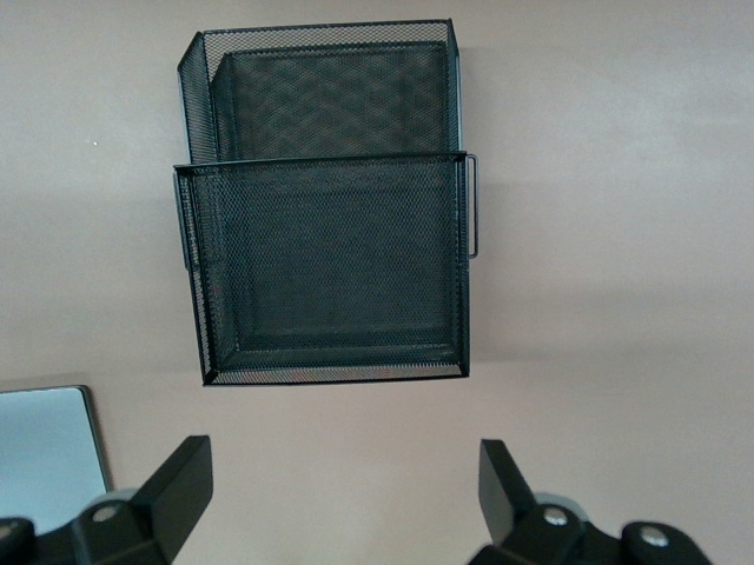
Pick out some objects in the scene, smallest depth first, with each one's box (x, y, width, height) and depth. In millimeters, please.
black mesh metal basket: [178, 20, 284, 144]; 508 mm
black mesh metal basket: [176, 152, 300, 233]; 542 mm

